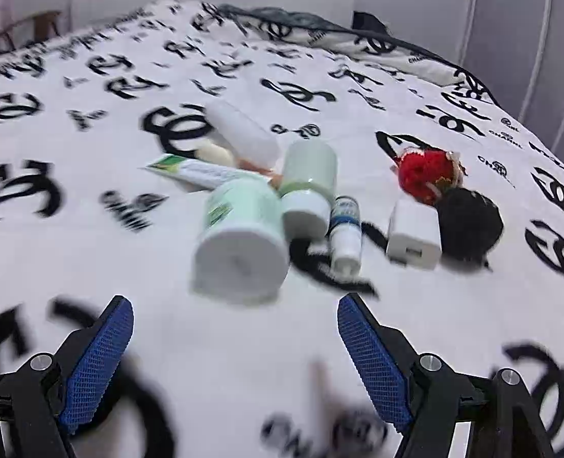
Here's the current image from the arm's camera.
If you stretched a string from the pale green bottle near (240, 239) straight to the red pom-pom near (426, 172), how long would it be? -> 201 mm
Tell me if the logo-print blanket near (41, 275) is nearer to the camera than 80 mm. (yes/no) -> no
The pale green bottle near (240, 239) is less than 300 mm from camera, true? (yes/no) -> yes
